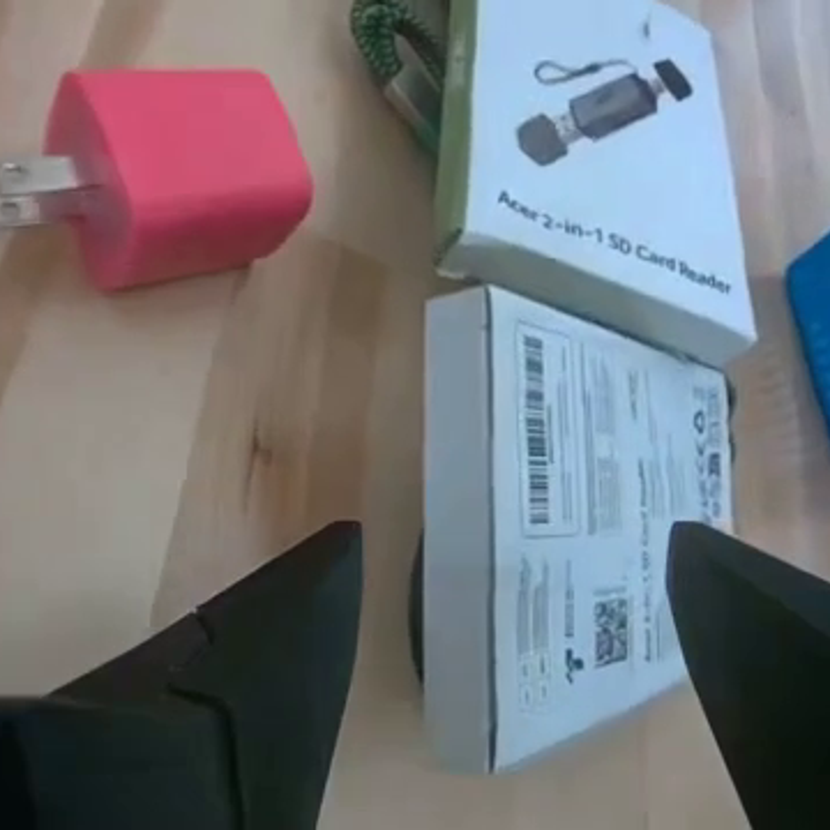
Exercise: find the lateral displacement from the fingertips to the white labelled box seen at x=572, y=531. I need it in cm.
1.4 cm right

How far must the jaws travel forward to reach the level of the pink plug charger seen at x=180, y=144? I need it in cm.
4.9 cm

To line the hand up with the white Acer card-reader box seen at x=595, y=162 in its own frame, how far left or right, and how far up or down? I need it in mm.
27 mm right; 50 mm up

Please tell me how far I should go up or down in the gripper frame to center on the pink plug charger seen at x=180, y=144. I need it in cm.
5.5 cm up

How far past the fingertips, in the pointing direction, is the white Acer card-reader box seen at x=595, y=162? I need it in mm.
102 mm

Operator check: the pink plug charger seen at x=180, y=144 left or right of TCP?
left

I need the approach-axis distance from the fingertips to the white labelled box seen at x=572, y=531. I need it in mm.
35 mm

